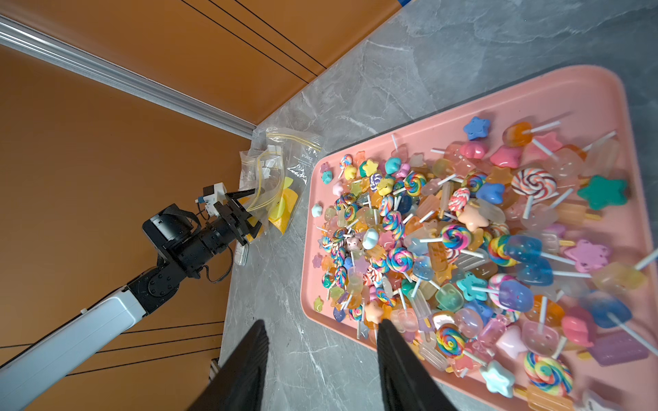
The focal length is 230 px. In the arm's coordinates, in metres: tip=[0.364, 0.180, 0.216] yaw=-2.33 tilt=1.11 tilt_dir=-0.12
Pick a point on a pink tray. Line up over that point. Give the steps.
Pink tray: pixel (579, 96)
Where the gripper would land: (479, 309)
Gap right in the picture ≈ 0.100 m
Gap up in the picture ≈ 0.160 m
Picture right, in the arm's axes = (cos(yaw), sin(yaw)) = (cos(-2.33), sin(-2.33)) = (-0.688, -0.725)
Picture up, in the arm's axes = (-sin(yaw), cos(yaw)) = (0.725, -0.688)
Move = gap right · picture right + gap up · picture up = 0.100 · (-0.688, -0.725) + 0.160 · (0.725, -0.688) = (0.047, -0.183) m
Goal = tip + move = (0.364, 0.180) + (0.047, -0.183) = (0.411, -0.003) m
Length of the move = √(0.047² + (-0.183)²) = 0.189 m
Already lined up (within 0.02 m)? 0.189 ≥ 0.02, so no
